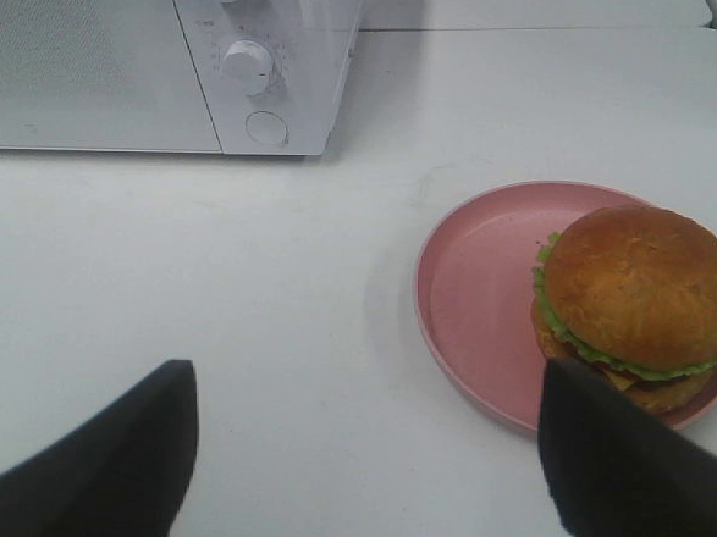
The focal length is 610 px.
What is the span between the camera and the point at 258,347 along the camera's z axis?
0.433m

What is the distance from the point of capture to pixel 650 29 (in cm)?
64.9

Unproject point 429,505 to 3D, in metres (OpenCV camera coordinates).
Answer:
(0.040, 0.135, 0.354)

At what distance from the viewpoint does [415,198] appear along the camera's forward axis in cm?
51.5

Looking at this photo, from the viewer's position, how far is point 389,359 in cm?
41.7

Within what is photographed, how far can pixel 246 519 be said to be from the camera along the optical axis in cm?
36.0

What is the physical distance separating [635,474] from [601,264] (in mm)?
257

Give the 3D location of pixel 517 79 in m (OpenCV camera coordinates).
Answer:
(0.161, -0.192, 0.611)

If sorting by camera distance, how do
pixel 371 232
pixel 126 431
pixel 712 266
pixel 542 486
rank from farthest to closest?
1. pixel 371 232
2. pixel 542 486
3. pixel 712 266
4. pixel 126 431

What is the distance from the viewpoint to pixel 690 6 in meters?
0.672

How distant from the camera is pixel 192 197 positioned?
53.9cm

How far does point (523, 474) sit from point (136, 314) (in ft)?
0.959

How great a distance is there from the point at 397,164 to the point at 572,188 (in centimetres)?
15.5

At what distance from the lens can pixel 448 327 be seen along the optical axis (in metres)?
0.424

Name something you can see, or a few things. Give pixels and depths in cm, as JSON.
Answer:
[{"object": "pink plate", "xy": [467, 280], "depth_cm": 44.6}]

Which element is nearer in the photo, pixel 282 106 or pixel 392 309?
pixel 392 309

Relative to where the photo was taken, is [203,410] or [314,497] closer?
[314,497]

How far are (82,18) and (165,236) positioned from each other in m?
0.176
